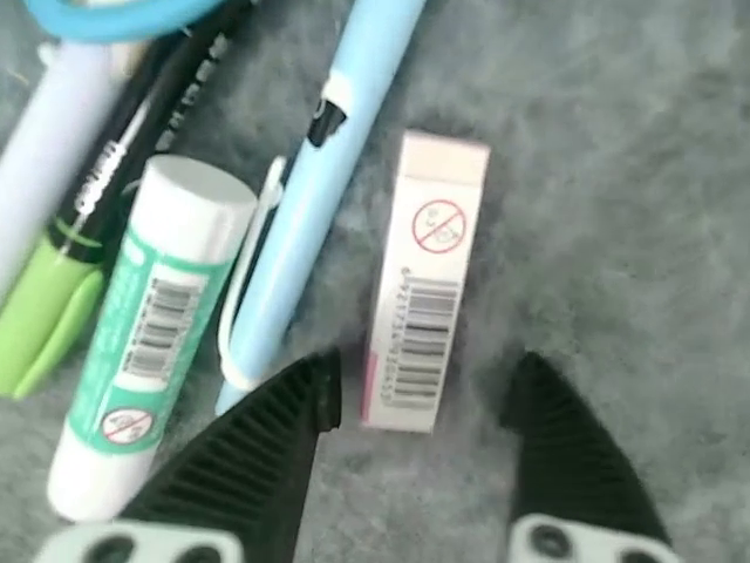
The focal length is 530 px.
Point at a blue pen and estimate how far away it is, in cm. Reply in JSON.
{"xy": [334, 164], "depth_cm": 9.6}
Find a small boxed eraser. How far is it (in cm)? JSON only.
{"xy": [422, 310], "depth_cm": 10.8}
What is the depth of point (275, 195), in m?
0.10
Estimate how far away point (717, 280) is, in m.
0.11
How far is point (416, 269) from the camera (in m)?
0.10
